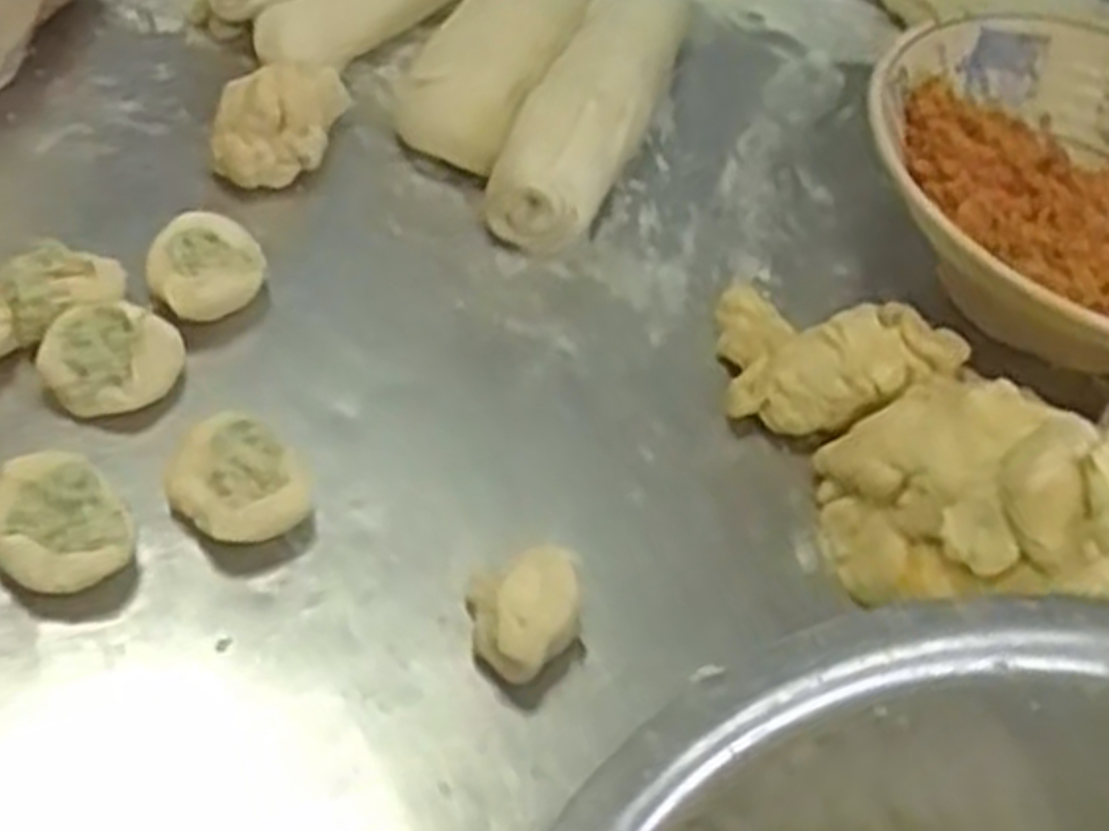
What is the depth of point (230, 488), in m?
0.511
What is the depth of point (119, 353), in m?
0.532
